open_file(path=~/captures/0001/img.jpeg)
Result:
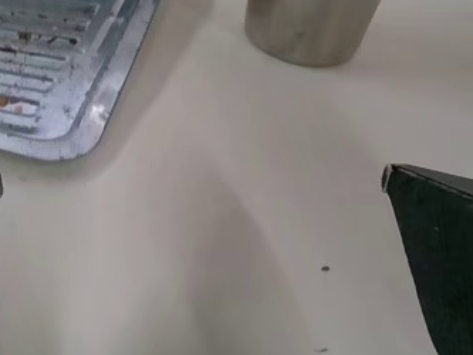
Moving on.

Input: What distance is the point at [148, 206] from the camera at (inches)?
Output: 6.2 inches.
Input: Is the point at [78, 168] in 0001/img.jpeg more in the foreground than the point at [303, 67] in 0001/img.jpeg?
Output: Yep.
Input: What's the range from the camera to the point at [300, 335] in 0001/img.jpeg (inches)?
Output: 5.3 inches.
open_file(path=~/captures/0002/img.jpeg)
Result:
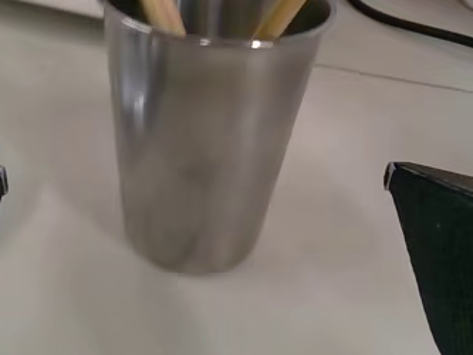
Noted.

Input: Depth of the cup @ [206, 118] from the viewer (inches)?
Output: 6.1 inches.
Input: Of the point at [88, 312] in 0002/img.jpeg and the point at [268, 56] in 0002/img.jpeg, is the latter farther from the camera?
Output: Nope.
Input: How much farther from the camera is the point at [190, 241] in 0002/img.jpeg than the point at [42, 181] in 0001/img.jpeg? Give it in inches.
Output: 1.0 inches.
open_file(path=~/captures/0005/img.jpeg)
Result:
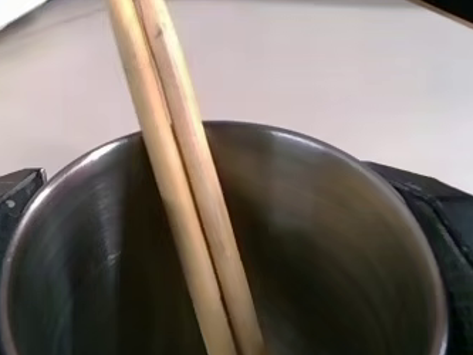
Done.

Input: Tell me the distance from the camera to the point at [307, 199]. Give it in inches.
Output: 3.5 inches.
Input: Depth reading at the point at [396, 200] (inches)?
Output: 2.9 inches.
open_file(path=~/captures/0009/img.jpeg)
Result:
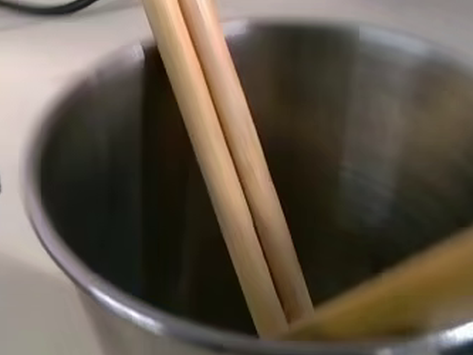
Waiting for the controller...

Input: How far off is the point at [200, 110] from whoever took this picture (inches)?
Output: 3.5 inches.
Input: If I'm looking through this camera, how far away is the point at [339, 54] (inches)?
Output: 4.0 inches.
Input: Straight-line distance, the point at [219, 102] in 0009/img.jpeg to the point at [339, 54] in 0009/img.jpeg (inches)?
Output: 1.0 inches.
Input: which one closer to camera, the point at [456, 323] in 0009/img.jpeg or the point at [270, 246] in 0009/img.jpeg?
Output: The point at [456, 323] in 0009/img.jpeg.
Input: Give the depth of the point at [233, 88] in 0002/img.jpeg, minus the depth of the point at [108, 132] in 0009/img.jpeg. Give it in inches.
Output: 2.1 inches.
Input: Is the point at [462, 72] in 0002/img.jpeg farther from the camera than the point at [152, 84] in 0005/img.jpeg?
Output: Yep.
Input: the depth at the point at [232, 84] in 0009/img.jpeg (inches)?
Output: 3.5 inches.
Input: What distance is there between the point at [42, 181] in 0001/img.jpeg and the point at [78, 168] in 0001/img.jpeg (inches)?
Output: 0.5 inches.
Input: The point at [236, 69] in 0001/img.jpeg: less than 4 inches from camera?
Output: Nope.
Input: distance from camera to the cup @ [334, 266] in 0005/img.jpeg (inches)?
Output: 3.5 inches.
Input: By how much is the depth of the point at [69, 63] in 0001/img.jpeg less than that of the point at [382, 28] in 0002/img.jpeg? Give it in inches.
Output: 7.0 inches.
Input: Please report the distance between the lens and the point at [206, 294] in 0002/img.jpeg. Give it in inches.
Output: 7.3 inches.
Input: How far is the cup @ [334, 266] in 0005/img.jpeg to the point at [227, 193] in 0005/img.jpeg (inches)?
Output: 0.8 inches.
